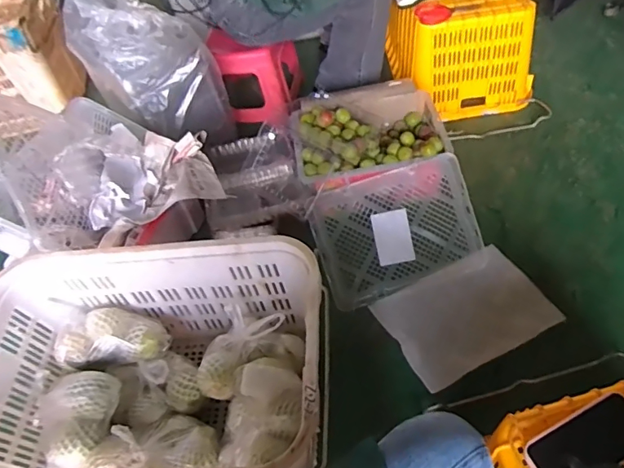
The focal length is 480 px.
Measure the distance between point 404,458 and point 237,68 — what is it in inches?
49.88

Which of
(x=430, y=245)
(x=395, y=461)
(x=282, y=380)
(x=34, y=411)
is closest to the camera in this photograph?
(x=395, y=461)

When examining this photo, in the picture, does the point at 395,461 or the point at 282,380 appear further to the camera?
the point at 282,380

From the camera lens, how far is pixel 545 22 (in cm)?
173.7

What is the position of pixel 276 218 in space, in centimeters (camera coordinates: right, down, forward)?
(-8.2, -3.6, 124.3)

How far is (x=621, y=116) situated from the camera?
138.4 centimetres

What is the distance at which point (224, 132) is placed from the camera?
1.492 meters

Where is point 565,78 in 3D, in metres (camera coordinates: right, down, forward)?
(0.852, -0.517, 1.546)

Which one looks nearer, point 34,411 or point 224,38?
point 34,411

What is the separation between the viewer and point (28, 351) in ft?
3.210

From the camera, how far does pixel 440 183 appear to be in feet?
3.762

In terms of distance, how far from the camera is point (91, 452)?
2.835 ft

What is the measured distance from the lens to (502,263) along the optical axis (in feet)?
3.624

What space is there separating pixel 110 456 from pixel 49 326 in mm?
328

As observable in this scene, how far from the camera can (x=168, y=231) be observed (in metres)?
1.231

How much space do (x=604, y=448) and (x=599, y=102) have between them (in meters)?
1.245

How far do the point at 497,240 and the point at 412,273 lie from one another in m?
0.262

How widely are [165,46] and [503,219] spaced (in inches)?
37.55

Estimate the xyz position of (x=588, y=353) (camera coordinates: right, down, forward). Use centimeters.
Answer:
(58.6, 25.3, 92.3)

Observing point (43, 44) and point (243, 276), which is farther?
point (43, 44)

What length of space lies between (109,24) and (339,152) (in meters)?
0.629

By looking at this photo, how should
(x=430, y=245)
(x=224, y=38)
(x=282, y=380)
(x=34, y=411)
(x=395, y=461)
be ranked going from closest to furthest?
(x=395, y=461) < (x=282, y=380) < (x=34, y=411) < (x=430, y=245) < (x=224, y=38)

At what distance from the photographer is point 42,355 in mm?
1007
